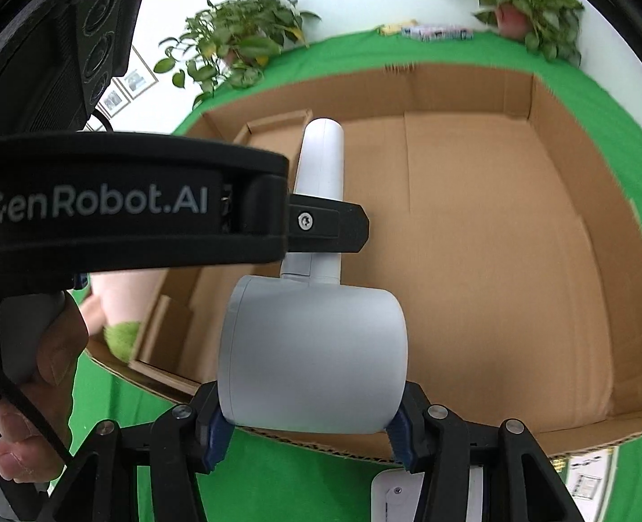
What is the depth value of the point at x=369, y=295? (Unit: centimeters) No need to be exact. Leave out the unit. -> 10
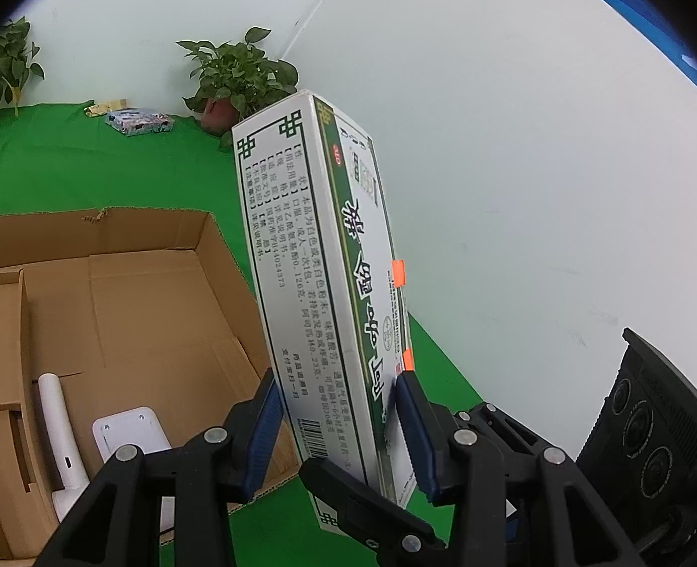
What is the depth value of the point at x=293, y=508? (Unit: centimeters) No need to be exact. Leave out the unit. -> 24
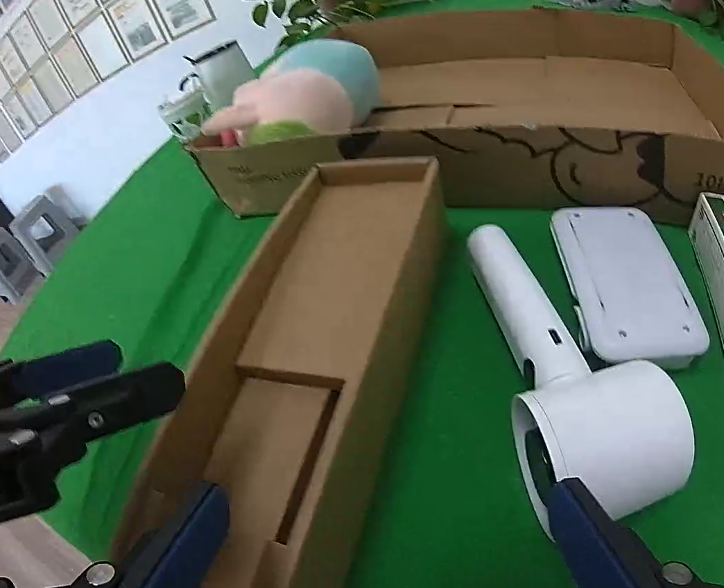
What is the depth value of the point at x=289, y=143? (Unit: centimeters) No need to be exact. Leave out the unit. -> 30
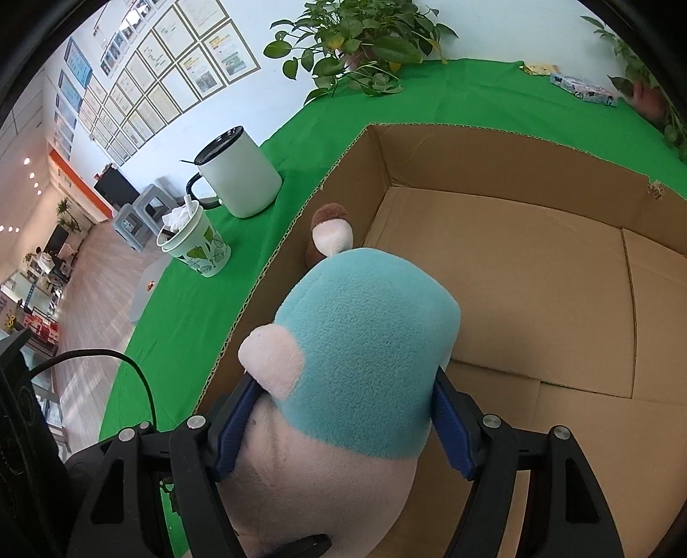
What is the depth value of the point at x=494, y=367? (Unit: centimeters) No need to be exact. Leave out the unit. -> 14
